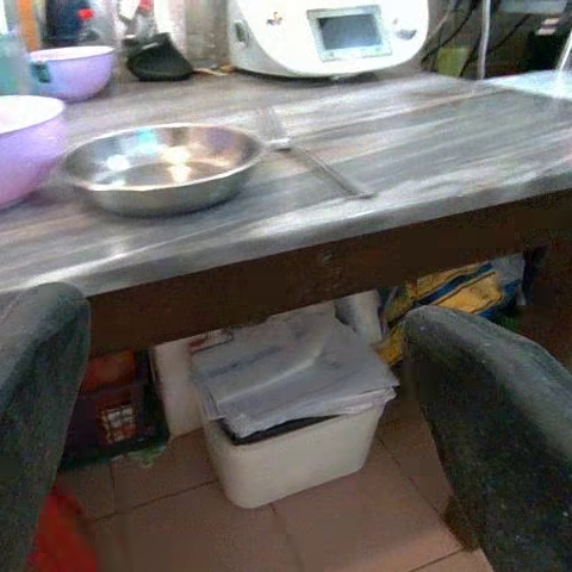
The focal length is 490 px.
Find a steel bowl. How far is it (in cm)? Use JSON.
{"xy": [179, 167], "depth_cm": 41.3}
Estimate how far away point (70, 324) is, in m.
0.088
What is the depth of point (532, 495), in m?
0.065
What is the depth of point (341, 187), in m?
0.375
